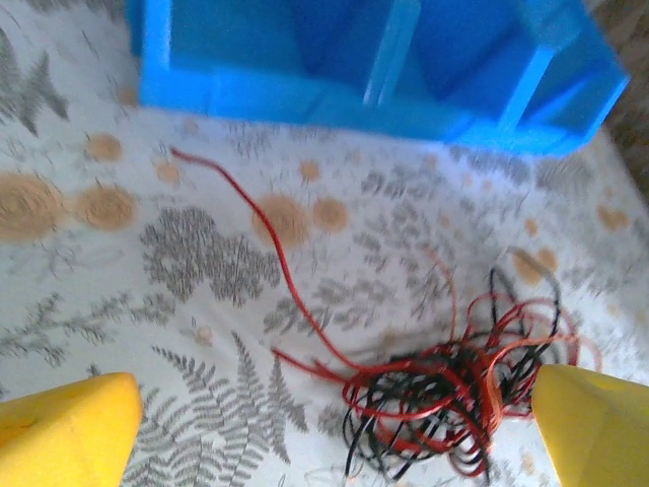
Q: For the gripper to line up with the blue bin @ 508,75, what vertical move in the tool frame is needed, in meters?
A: Up: 0.055 meters.
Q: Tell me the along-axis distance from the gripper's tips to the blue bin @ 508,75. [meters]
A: 0.305 meters.
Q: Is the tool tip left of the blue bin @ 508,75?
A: Yes.
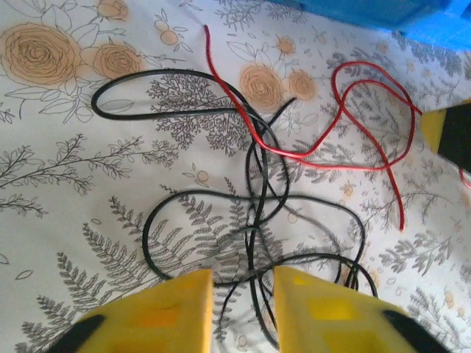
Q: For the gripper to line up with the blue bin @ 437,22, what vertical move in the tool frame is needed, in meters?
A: Up: 0.087 meters.
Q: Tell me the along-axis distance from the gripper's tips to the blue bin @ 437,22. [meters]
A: 0.263 meters.
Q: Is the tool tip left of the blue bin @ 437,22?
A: Yes.
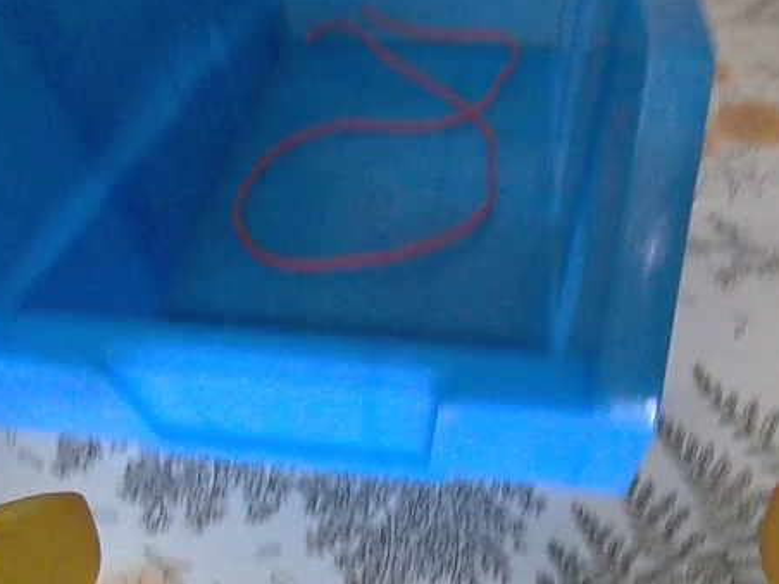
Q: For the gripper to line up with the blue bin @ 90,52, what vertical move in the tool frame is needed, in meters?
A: Up: 0.049 meters.
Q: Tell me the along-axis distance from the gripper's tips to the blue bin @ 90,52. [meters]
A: 0.113 meters.
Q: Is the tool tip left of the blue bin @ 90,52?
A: No.
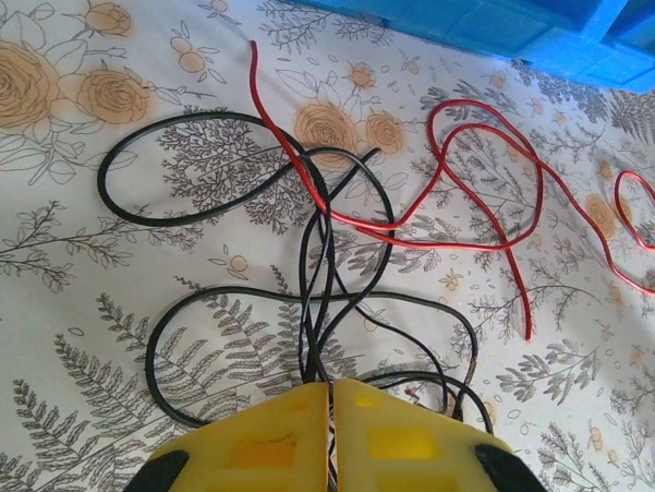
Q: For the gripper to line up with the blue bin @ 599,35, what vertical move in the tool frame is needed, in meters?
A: Up: 0.076 meters.
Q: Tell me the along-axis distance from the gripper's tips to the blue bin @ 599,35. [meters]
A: 0.272 meters.
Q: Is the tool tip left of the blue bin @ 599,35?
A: Yes.
